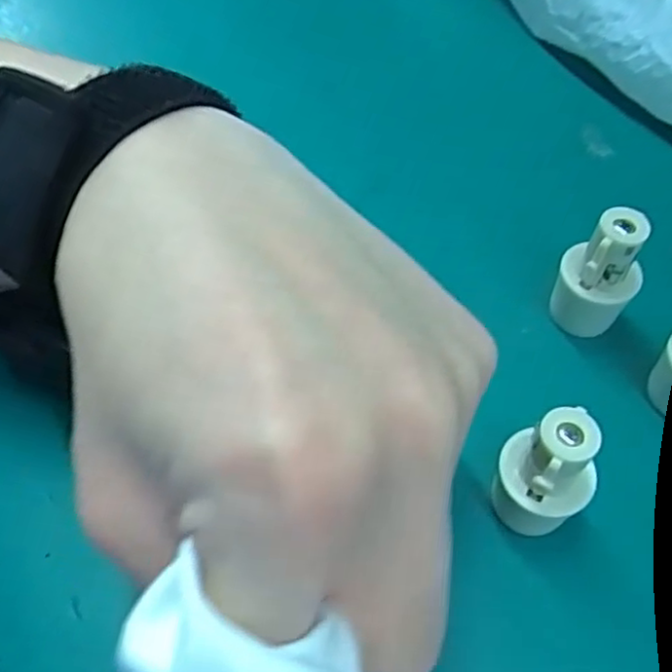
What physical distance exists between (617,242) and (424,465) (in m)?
0.115

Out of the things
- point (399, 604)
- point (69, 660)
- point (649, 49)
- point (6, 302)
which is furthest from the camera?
point (649, 49)

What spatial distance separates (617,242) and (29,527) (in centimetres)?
18.0

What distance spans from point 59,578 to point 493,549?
0.115 metres

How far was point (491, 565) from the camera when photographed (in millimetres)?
185

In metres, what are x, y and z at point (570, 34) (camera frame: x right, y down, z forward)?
(0.098, -0.127, 0.289)

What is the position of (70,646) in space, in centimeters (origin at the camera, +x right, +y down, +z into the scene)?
(-6.6, 7.7, 17.2)

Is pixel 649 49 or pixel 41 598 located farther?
pixel 649 49

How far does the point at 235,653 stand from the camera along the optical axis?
10.2cm

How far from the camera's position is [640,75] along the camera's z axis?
0.273 meters

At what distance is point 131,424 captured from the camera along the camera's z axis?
119 mm

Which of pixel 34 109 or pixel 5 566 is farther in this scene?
pixel 5 566

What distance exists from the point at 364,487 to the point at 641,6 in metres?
0.261

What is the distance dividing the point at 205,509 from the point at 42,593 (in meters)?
0.098

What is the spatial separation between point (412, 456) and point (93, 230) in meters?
0.074

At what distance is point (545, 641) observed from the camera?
0.183 meters

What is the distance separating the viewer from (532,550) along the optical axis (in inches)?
7.43

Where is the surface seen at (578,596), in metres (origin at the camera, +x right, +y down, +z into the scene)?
(0.066, 0.071, 0.188)

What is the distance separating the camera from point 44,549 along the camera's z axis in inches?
7.23

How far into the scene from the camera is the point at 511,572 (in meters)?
0.186

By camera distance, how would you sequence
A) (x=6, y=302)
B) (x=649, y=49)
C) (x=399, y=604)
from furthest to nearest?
1. (x=649, y=49)
2. (x=6, y=302)
3. (x=399, y=604)

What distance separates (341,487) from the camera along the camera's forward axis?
0.335ft
